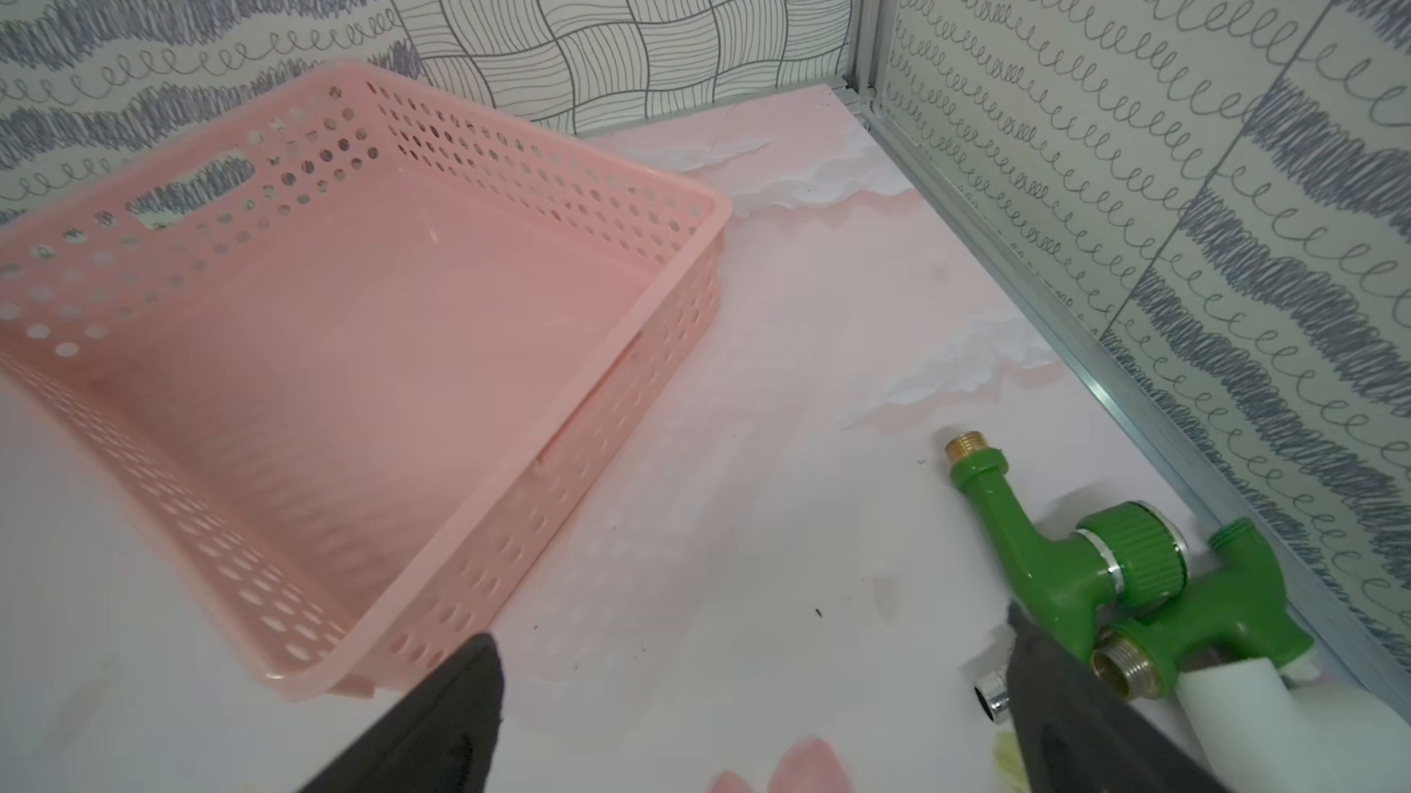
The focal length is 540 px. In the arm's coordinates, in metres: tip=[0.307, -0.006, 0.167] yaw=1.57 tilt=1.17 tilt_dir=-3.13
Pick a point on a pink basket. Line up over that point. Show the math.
Pink basket: pixel (355, 371)
Going straight down, the gripper lands at: (761, 772)
Gap right in the image ≈ -0.249 m
Gap up in the image ≈ 0.183 m
Image right, in the arm's axes = (cos(yaw), sin(yaw)) = (cos(1.57), sin(1.57)) = (0.001, 1.000)
Image up, in the arm's axes = (-sin(yaw), cos(yaw)) = (-1.000, 0.001)
Move = gap right × image right + gap up × image up = -0.249 × (0.001, 1.000) + 0.183 × (-1.000, 0.001) = (-0.183, -0.249) m
New position = tip + move = (0.307, -0.006) + (-0.183, -0.249) = (0.124, -0.255) m
Length of the move = √((-0.183)² + (-0.249)²) = 0.309 m
Already lined up (within 0.02 m)? 0.309 ≥ 0.02, so no
